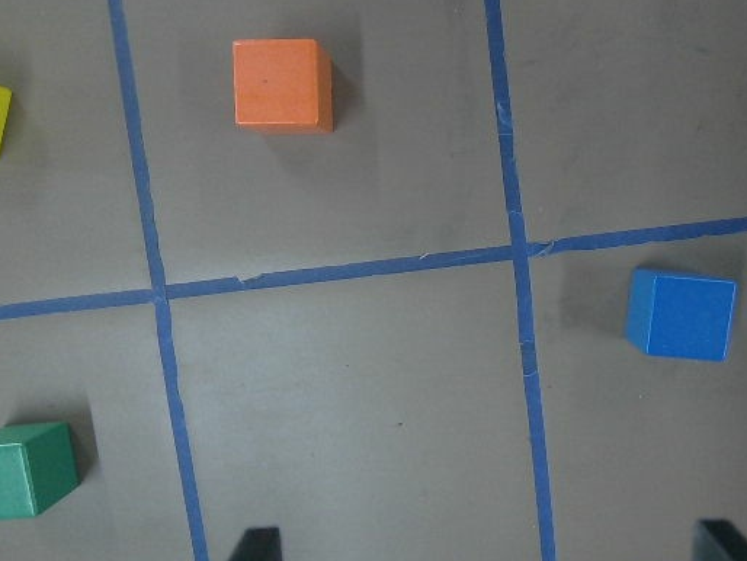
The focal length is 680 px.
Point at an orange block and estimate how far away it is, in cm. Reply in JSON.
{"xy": [282, 83], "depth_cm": 39.1}
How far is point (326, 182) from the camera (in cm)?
44.7
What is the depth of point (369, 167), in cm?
44.5
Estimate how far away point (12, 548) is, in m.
0.485
